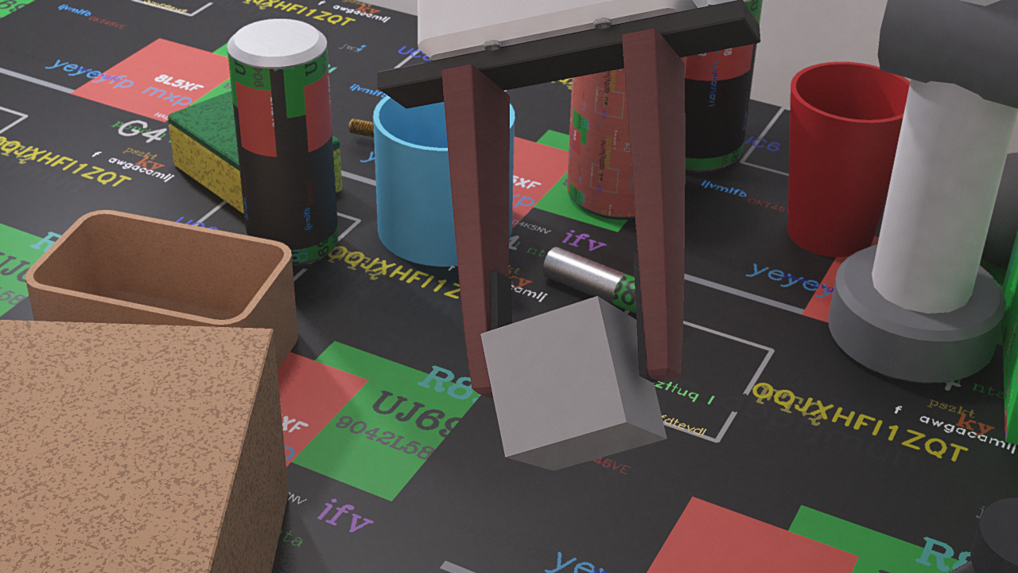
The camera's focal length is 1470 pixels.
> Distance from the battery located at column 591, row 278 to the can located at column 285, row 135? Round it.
7 inches
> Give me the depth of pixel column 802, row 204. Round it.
34 inches
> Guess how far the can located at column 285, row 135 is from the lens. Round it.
31 inches
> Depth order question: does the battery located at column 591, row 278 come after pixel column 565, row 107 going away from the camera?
no
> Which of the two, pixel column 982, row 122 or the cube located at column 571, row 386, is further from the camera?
pixel column 982, row 122
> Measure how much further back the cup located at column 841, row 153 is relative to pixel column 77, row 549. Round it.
11 inches
